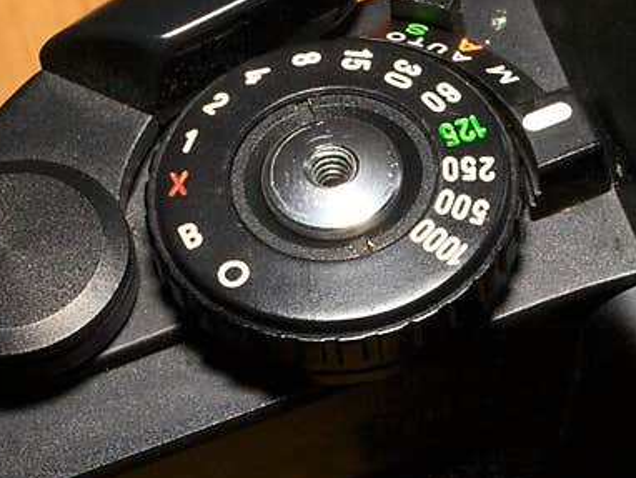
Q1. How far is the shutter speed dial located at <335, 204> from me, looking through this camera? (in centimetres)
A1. 19

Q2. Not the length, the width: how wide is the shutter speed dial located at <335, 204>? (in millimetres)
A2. 24

